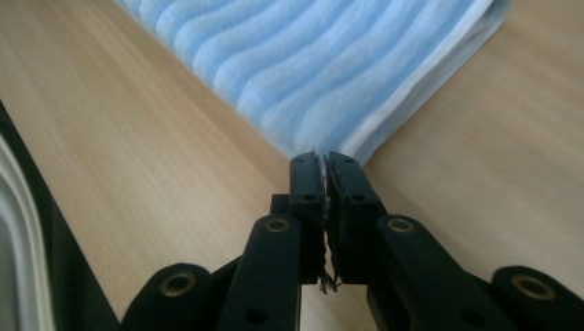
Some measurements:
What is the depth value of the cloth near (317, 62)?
161 millimeters
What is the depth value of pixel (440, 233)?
132 millimeters
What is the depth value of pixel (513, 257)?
124 millimeters
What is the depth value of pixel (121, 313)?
147 millimeters
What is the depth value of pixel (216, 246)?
149 millimeters
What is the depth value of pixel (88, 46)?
214 millimeters
